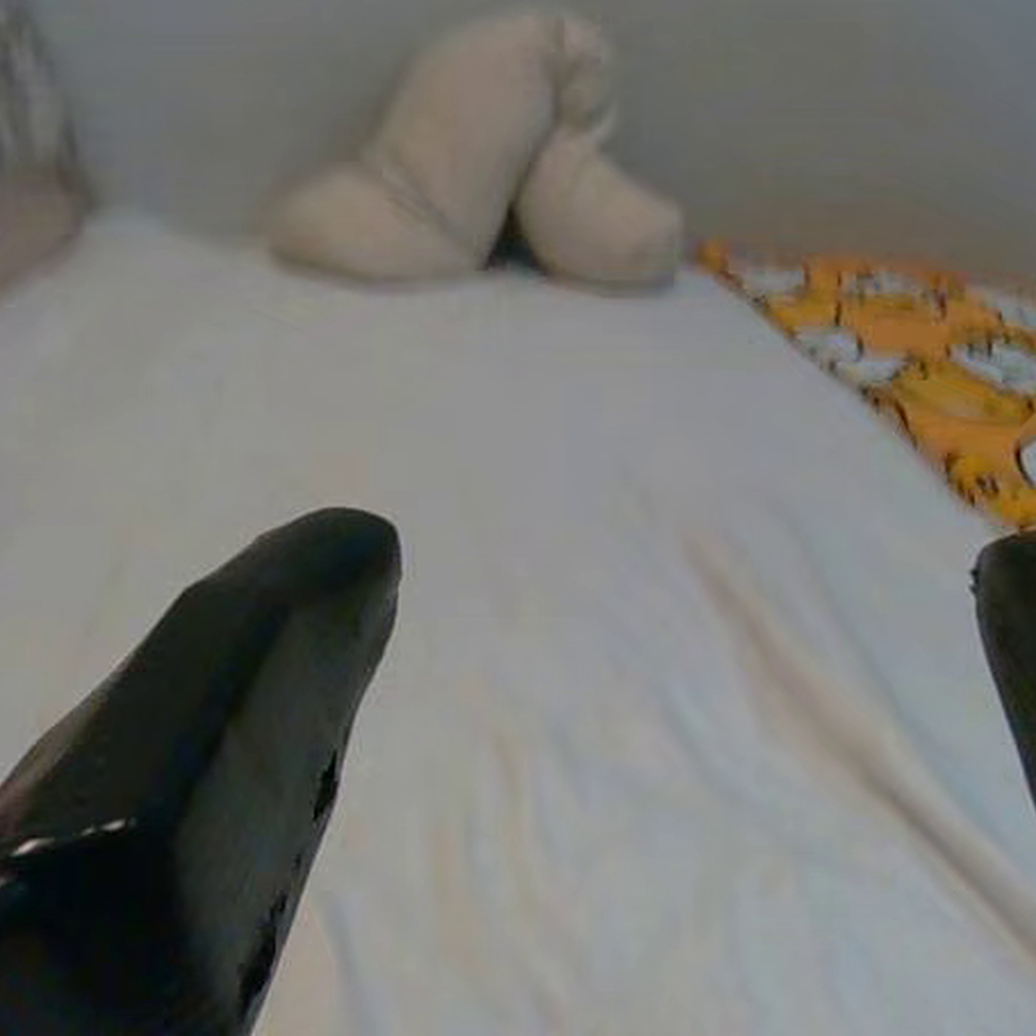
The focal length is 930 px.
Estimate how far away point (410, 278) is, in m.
0.984
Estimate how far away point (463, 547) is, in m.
0.534
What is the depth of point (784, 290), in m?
1.119
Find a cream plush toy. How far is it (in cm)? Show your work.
Pixel: (497, 124)
Edge pixels: (476, 268), (482, 20)
Span in pixels = √((482 - 476)² + (268 - 20)²) = 248 px
Actual span ≈ 26.5 cm
Distance from the camera = focal length · actual span / span in pixels = 930 · 26.5 / 248 = 99.4 cm
